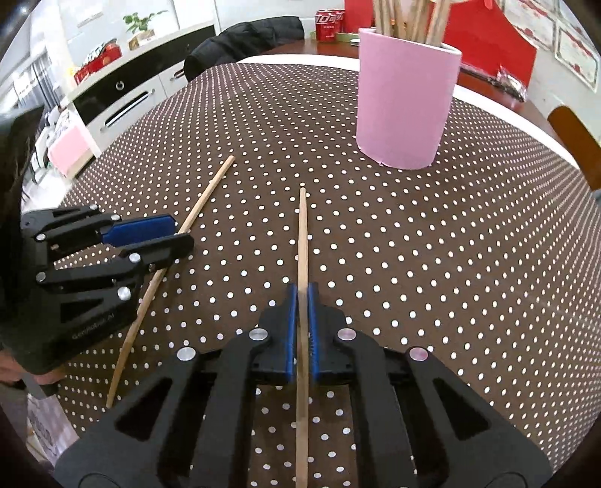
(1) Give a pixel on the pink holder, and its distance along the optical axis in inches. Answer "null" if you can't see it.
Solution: (404, 101), 5 in
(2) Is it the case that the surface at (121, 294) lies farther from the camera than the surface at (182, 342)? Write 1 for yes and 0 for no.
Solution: 0
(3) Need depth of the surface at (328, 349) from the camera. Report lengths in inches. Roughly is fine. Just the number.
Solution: 3
